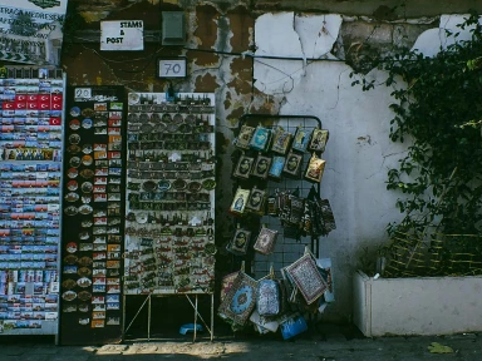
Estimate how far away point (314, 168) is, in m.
6.840
